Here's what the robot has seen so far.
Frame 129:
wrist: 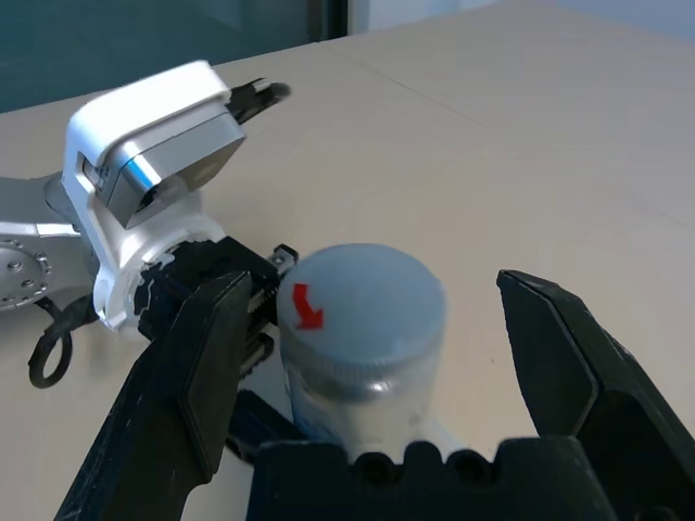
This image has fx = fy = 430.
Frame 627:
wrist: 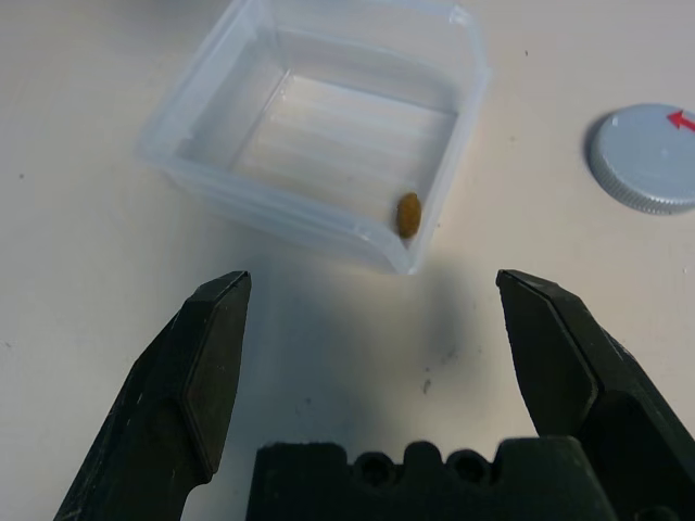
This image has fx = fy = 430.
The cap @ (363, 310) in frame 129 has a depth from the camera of 124 millimetres.
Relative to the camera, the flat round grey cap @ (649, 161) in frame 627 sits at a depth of 142 millimetres.
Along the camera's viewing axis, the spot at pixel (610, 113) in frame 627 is 158 millimetres out.
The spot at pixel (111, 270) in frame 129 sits 175 millimetres from the camera.
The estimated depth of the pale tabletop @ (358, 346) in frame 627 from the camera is 133 millimetres.
